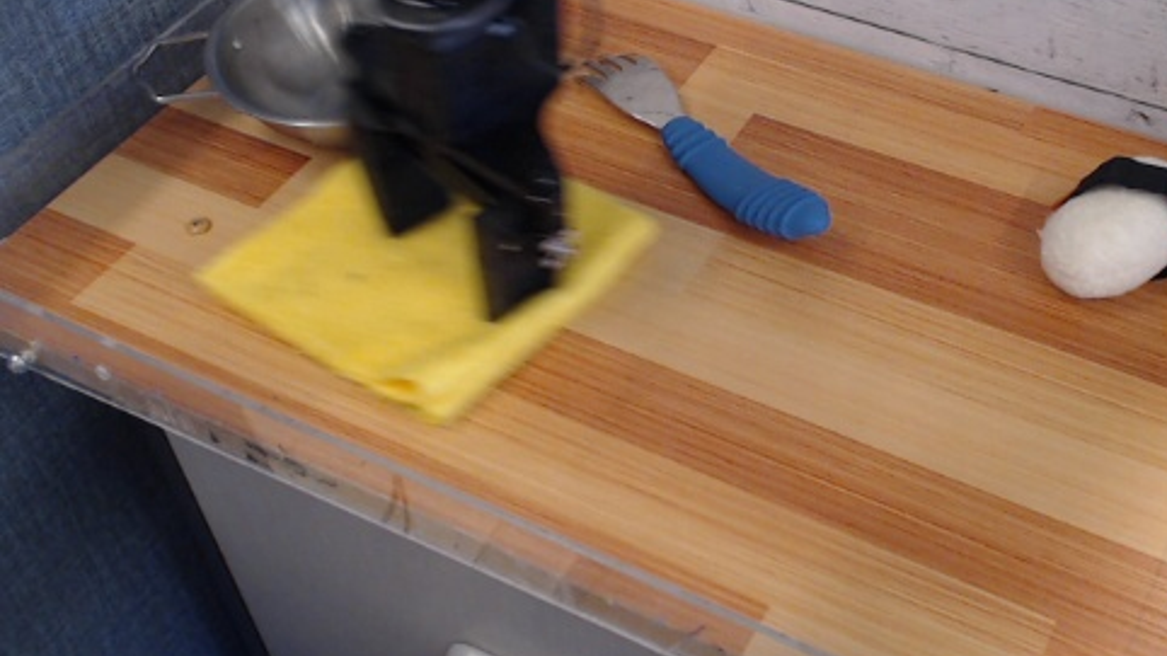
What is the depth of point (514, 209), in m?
0.436
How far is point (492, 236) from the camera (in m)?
0.435
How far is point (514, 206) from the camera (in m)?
0.436
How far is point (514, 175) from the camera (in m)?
0.426
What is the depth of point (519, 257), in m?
0.446
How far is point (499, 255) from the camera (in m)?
0.440
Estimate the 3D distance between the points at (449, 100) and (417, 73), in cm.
1.2
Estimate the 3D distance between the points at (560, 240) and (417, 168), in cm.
8.0
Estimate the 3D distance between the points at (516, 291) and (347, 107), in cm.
7.9
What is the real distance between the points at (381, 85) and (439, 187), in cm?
6.2
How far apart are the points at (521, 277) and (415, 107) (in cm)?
6.5
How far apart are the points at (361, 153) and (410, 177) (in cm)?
2.2
